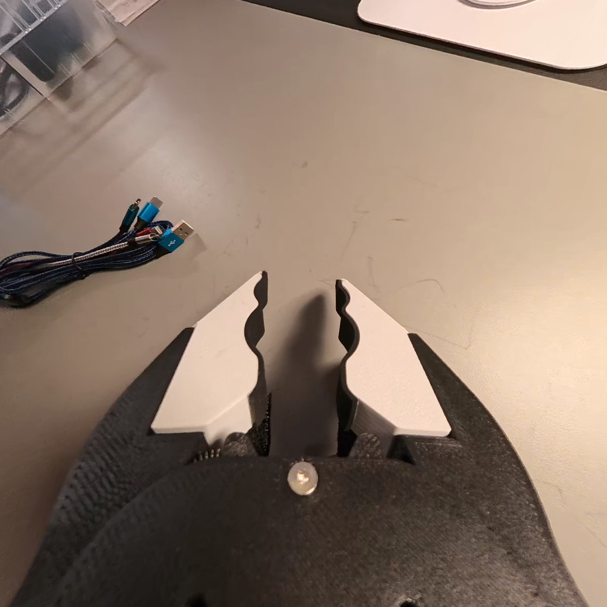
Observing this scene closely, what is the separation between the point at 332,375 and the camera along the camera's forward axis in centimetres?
15.2

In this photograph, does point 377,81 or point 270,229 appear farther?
point 377,81

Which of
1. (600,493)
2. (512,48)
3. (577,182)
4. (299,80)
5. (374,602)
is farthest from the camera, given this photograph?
(299,80)

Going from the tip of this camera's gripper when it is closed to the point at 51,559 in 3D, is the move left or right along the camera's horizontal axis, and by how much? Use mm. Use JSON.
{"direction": "left", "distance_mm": 41}

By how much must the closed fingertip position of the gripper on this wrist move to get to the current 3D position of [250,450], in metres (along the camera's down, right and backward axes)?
(0.047, -0.011, 0.095)

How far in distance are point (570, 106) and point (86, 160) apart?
0.437m

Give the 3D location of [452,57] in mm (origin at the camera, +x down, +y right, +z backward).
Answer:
(-205, 124, -212)

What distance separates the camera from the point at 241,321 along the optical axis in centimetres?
9.9

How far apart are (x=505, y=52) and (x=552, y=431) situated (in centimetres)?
26.8

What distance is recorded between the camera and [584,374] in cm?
12.6

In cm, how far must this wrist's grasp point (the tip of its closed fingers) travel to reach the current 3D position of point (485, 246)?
11.5

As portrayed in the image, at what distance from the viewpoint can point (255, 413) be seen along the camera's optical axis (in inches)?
2.88

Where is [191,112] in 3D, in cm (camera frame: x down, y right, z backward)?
(-20.2, -11.8, -26.9)

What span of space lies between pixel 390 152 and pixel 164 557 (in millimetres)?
238

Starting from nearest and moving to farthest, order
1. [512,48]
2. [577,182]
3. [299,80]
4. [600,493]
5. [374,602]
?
[374,602]
[600,493]
[577,182]
[512,48]
[299,80]

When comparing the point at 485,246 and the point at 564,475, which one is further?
the point at 485,246

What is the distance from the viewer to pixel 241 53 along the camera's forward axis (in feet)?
0.930

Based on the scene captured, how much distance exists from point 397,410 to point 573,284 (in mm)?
147

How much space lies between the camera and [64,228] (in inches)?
9.94

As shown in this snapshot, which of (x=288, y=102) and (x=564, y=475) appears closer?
(x=564, y=475)

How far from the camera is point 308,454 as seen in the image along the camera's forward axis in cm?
14.1

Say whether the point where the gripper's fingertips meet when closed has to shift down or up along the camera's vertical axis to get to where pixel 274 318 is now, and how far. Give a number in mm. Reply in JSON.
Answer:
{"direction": "down", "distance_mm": 23}

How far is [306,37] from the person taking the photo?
0.266m

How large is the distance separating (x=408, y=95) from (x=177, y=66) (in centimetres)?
27.9

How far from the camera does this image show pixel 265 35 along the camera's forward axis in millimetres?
284

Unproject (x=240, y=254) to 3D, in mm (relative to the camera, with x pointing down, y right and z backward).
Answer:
(-38, -49, -196)

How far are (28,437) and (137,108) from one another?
339mm
